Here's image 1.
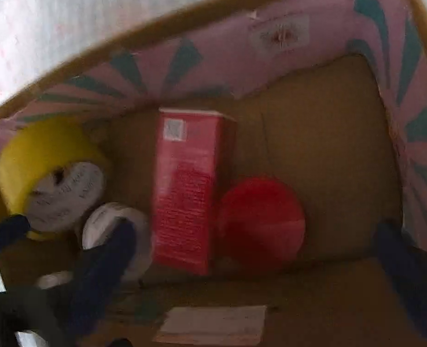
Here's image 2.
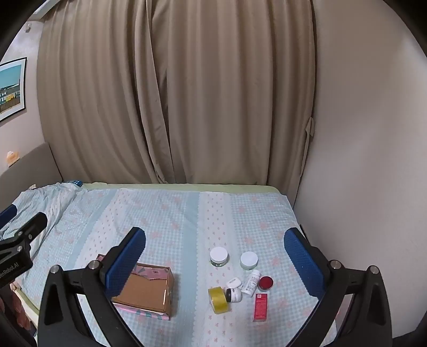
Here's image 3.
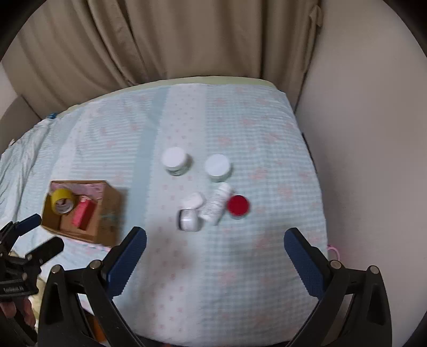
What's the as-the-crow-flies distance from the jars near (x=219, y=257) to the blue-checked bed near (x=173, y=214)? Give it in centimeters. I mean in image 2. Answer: 35.1 centimeters
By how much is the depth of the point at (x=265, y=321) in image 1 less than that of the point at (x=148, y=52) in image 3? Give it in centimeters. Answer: 46.5 centimeters
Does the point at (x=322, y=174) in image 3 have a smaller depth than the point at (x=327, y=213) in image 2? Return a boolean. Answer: true
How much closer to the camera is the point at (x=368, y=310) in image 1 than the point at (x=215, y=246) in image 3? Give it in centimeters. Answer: 25.8 centimeters
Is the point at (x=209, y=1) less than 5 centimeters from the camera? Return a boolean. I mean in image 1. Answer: false
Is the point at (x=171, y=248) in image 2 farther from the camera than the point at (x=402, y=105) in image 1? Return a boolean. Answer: true
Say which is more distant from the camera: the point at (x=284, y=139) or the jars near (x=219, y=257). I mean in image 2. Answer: the point at (x=284, y=139)
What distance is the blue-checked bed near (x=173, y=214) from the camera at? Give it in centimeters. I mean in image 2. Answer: 81.0 centimeters
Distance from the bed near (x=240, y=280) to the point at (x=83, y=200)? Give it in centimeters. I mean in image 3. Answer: 51.0 centimeters
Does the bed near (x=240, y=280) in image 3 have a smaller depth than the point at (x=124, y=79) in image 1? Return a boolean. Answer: false
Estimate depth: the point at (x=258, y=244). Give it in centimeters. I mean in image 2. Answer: 66.3 centimeters
